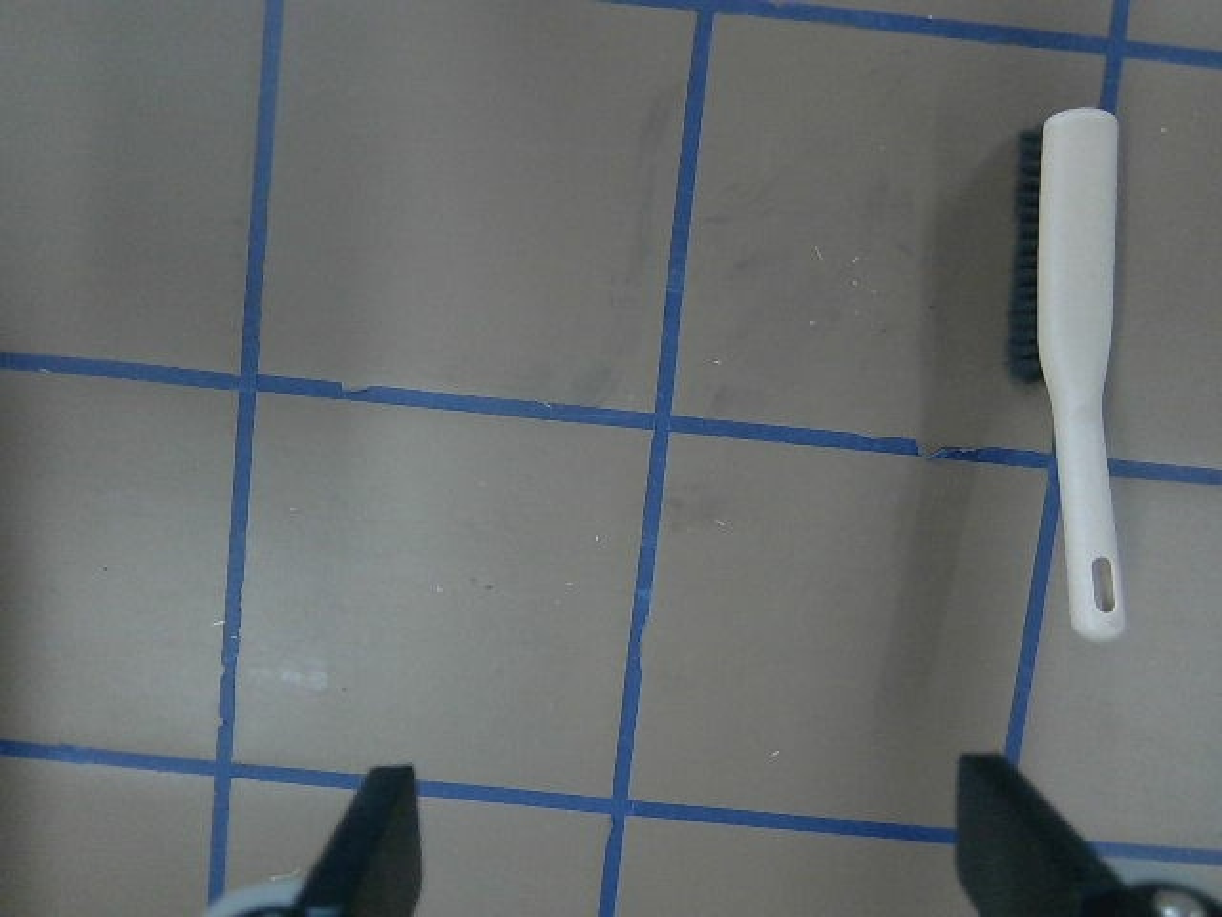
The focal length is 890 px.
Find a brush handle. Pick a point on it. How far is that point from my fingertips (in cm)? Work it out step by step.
Where the fingertips would meet: pixel (681, 780), depth: about 16.0 cm
Brush handle: pixel (1075, 256), depth: about 45.9 cm
Forward = object depth - fingertip depth = 45.9 - 16.0 = 29.9 cm
Right of the fingertips: about 22.8 cm
Down from the fingertips: about -16.4 cm
Total distance = sqrt(forward^2 + right^2 + down^2) = sqrt(29.9^2 + 22.8^2 + (-16.4)^2) = 41.0 cm
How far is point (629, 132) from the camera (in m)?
0.501
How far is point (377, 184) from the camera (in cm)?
50.3
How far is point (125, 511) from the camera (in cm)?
52.3
